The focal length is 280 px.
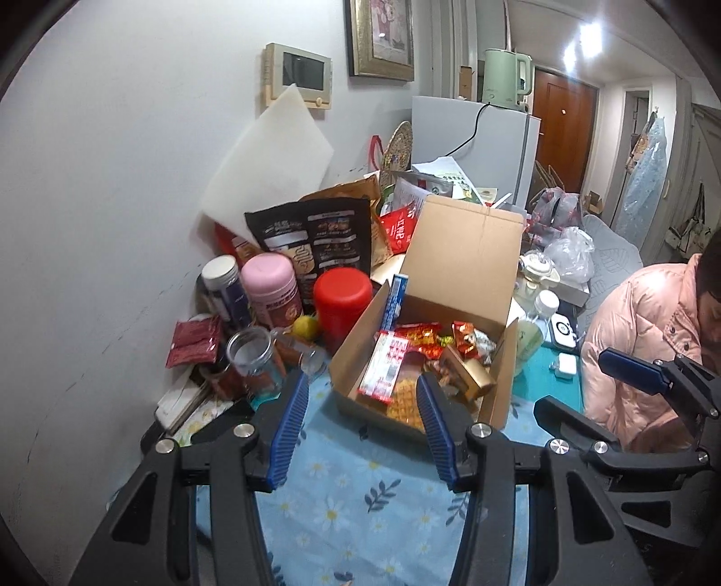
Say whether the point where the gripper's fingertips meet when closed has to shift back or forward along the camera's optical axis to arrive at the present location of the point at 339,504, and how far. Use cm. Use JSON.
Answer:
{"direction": "forward", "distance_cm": 20.0}

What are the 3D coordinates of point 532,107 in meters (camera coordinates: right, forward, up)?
(2.155, 2.265, 2.444)

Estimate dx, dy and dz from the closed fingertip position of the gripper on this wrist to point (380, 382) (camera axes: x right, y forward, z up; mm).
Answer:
(34, 297, -90)

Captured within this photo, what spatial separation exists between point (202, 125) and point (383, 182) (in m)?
0.506

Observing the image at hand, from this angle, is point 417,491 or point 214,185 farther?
point 214,185

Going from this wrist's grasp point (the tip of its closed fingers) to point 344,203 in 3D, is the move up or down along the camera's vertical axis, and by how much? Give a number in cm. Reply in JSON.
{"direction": "up", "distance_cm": 21.3}

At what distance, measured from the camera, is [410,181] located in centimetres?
70.6

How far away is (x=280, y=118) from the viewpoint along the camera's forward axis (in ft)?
1.564

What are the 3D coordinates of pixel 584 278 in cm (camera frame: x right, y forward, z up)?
(61.3, 56.4, 7.0)

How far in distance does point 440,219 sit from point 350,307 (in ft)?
0.947

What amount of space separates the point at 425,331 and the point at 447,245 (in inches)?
7.10

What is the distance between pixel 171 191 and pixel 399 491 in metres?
0.605

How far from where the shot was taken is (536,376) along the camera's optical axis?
47.2 centimetres

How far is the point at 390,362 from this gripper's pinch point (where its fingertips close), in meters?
0.333

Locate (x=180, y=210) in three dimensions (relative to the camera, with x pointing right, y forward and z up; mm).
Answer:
(-314, 393, 165)

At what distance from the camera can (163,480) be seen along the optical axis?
50 millimetres

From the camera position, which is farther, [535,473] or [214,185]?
[214,185]

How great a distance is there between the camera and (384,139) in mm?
947

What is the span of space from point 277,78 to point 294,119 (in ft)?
0.366

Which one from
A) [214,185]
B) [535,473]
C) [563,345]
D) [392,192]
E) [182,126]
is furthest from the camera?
[392,192]

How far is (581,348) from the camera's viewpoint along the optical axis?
0.469 m

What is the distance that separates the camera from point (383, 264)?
63.8 cm

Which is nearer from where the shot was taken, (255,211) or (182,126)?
(182,126)

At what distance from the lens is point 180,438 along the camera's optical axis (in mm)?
396

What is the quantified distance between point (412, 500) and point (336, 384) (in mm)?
217

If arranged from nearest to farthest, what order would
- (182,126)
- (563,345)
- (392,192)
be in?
(182,126), (563,345), (392,192)

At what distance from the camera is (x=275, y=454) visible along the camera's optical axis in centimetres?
7.1
